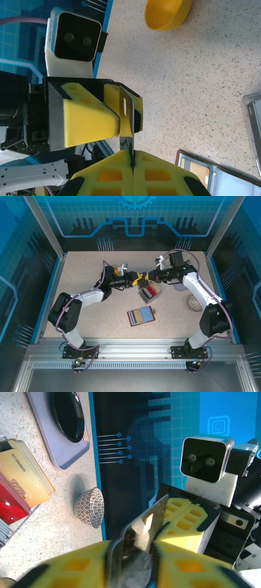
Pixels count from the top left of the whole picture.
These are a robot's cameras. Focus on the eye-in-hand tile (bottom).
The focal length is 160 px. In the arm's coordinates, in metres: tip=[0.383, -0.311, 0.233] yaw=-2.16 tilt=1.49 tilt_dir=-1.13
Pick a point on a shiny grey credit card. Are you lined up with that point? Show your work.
Shiny grey credit card: pixel (151, 522)
Spot straight below the gripper: (132, 548)
Offset right in the picture ≈ 0.004 m
Offset up in the picture ≈ 0.017 m
Picture right, in the arm's axes = (cos(yaw), sin(yaw)) = (cos(-2.16), sin(-2.16)) = (-0.556, -0.831)
Picture up, in the arm's axes = (-sin(yaw), cos(yaw)) = (0.831, -0.556)
Move = offset right × picture right + offset up × picture up = 0.004 × (-0.556, -0.831) + 0.017 × (0.831, -0.556) = (0.012, -0.013) m
New position = tip + move = (0.383, -0.311) + (0.012, -0.013) = (0.395, -0.324) m
Length of the move = √(0.012² + (-0.013)²) = 0.018 m
Lined up (within 0.02 m)? 0.018 < 0.02, so yes
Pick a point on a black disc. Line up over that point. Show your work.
Black disc: pixel (65, 424)
Spot straight below the gripper: (132, 548)
Offset right in the picture ≈ 0.121 m (as if seen from straight overhead; perspective puts the point's pixel left of the landing spot)
Offset up in the picture ≈ 0.318 m
Picture right, in the arm's axes = (cos(yaw), sin(yaw)) = (cos(-2.16), sin(-2.16)) = (-0.556, -0.831)
Picture up, in the arm's axes = (-sin(yaw), cos(yaw)) = (0.831, -0.556)
Move = offset right × picture right + offset up × picture up = 0.121 × (-0.556, -0.831) + 0.318 × (0.831, -0.556) = (0.197, -0.277) m
New position = tip + move = (0.383, -0.311) + (0.197, -0.277) = (0.580, -0.588) m
Length of the move = √(0.197² + (-0.277)²) = 0.340 m
Already lined up (within 0.02 m)? 0.340 ≥ 0.02, so no
